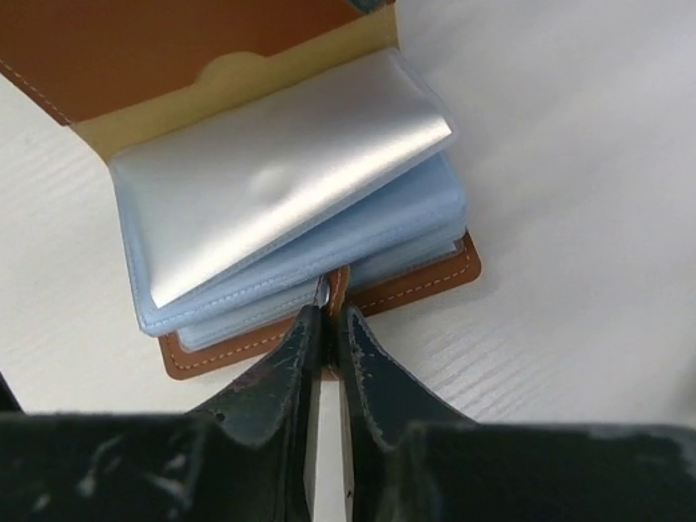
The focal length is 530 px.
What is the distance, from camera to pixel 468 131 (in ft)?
0.56

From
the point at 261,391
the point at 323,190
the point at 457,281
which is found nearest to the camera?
the point at 261,391

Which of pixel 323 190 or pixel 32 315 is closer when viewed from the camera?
pixel 323 190

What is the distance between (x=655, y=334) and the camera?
0.554 feet

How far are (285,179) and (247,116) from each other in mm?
26

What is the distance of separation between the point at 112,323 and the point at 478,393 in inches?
4.95

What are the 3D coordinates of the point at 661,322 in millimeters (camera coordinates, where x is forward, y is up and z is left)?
(169, -20, -101)

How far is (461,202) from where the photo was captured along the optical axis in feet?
0.46

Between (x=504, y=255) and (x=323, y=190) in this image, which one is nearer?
(x=323, y=190)

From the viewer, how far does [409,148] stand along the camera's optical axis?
0.14 m

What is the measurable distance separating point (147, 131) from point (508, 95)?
11.5cm

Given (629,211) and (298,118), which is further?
(629,211)

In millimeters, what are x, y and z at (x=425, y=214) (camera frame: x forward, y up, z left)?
(140, 13, -21)

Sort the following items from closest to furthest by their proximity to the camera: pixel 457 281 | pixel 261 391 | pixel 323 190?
pixel 261 391 → pixel 323 190 → pixel 457 281

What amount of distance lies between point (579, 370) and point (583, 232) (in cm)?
4.5

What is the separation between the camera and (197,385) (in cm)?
17.7

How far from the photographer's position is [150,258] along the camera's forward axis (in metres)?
0.14

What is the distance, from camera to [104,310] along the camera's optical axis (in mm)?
179

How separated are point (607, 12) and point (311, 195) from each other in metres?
0.12

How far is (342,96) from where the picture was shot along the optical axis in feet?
0.48

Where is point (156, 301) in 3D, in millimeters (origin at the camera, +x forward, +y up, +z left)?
(139, -11, 51)

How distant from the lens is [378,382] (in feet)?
0.30

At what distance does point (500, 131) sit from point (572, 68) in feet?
0.10
